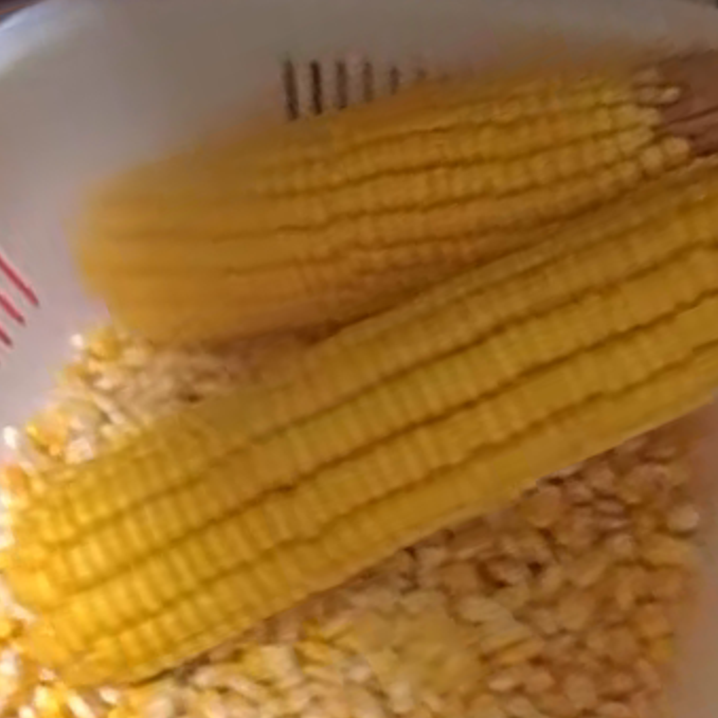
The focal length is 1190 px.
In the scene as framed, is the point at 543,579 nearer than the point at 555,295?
No

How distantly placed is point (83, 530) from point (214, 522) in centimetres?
3.0

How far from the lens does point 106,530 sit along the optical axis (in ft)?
0.848

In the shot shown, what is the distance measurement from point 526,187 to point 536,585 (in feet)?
0.329

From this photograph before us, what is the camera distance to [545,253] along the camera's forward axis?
25.4 centimetres

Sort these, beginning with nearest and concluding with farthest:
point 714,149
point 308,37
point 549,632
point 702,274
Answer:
point 702,274 < point 714,149 < point 549,632 < point 308,37

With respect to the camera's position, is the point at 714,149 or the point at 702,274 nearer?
the point at 702,274

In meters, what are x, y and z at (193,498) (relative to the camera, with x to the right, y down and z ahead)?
(-0.036, 0.030, 0.257)

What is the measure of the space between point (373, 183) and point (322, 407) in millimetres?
61

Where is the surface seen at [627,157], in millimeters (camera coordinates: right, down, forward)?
(60, -45, 268)

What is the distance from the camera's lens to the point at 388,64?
0.327m

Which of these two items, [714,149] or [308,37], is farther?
[308,37]

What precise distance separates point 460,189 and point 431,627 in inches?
4.23

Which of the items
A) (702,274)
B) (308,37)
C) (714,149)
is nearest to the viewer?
(702,274)

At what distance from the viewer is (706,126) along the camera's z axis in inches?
10.58

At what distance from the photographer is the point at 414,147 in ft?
0.924

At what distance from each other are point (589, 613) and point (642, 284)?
0.096 meters

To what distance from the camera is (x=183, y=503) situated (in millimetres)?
258

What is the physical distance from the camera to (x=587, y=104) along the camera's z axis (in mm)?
270

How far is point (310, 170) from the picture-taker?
295 millimetres

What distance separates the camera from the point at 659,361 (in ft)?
0.798

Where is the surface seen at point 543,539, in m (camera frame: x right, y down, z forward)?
(0.047, 0.046, 0.307)
